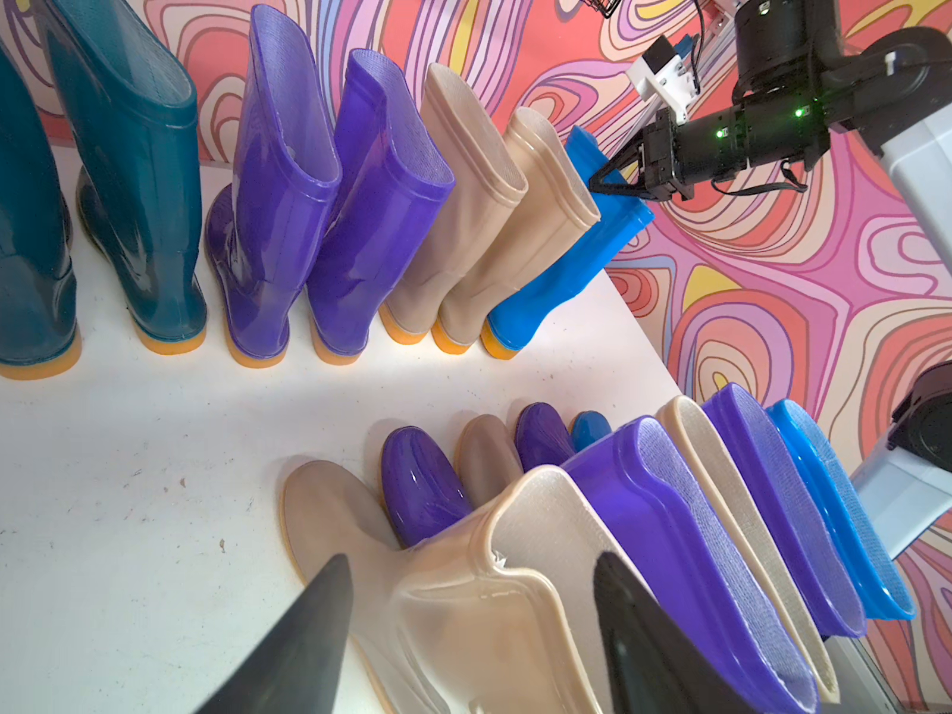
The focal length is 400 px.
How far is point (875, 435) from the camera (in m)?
0.598
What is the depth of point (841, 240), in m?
0.615
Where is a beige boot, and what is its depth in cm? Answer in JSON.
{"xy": [691, 429], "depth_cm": 28.9}
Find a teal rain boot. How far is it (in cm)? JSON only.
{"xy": [127, 93], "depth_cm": 20.7}
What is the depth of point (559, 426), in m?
0.530
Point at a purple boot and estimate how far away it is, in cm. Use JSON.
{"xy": [266, 224], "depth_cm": 28.1}
